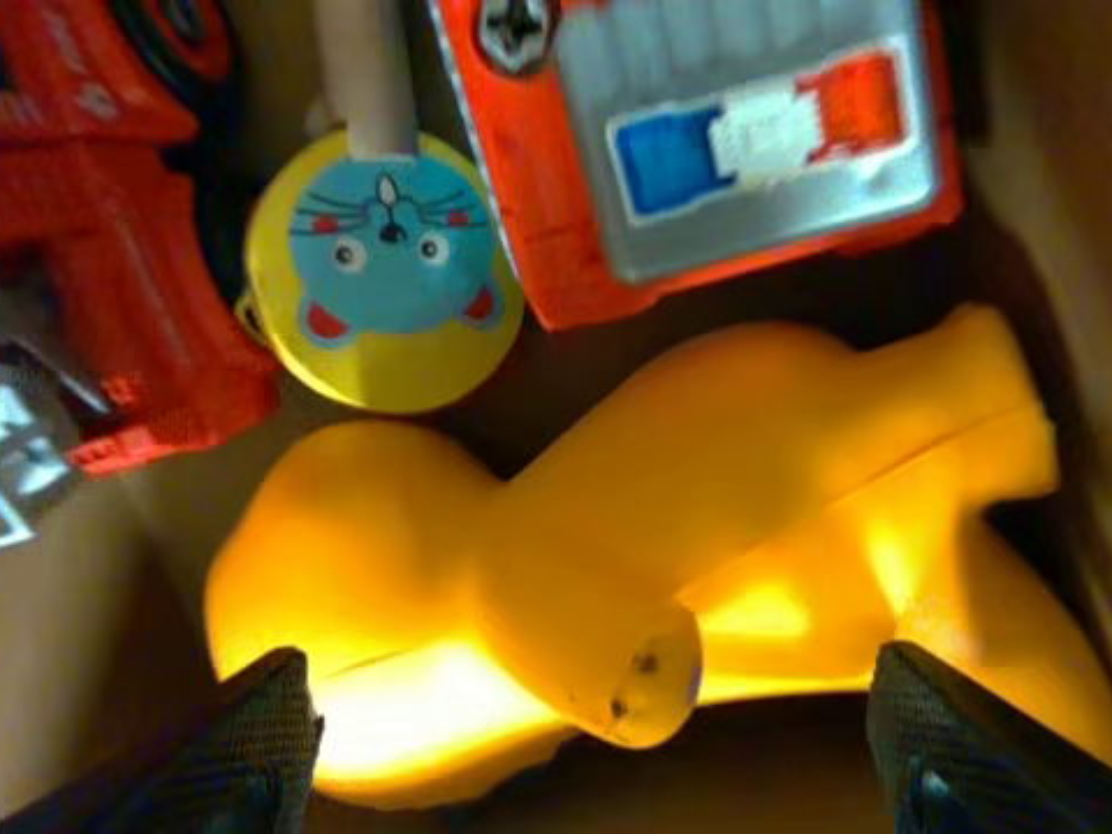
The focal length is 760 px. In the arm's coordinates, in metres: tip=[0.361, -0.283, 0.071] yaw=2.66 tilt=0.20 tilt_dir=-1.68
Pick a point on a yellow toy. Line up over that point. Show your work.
Yellow toy: pixel (740, 529)
Where the gripper would land: (591, 684)
Offset right in the picture ≈ 0.018 m
Offset up in the picture ≈ 0.019 m
Picture right, in the arm's axes = (cos(yaw), sin(yaw)) = (cos(2.66), sin(2.66)) = (-0.886, 0.463)
Picture up, in the arm's axes = (-sin(yaw), cos(yaw)) = (-0.463, -0.886)
Move = offset right · picture right + offset up · picture up = 0.018 · (-0.886, 0.463) + 0.019 · (-0.463, -0.886) = (-0.025, -0.008) m
New position = tip + move = (0.361, -0.283) + (-0.025, -0.008) = (0.336, -0.291) m
Length of the move = √((-0.025)² + (-0.008)²) = 0.026 m
Lined up already (within 0.02 m)? 0.026 ≥ 0.02, so no
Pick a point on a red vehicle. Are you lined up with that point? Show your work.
Red vehicle: pixel (70, 79)
Where the gripper would land: (591, 684)
Offset right in the picture ≈ -0.078 m
Offset up in the picture ≈ 0.076 m
Picture right, in the arm's axes = (cos(yaw), sin(yaw)) = (cos(2.66), sin(2.66)) = (-0.886, 0.463)
Picture up, in the arm's axes = (-sin(yaw), cos(yaw)) = (-0.463, -0.886)
Move = offset right · picture right + offset up · picture up = -0.078 · (-0.886, 0.463) + 0.076 · (-0.463, -0.886) = (0.034, -0.103) m
New position = tip + move = (0.361, -0.283) + (0.034, -0.103) = (0.395, -0.386) m
Length of the move = √(0.034² + (-0.103)²) = 0.108 m
Lined up (within 0.02 m)? 0.108 ≥ 0.02, so no
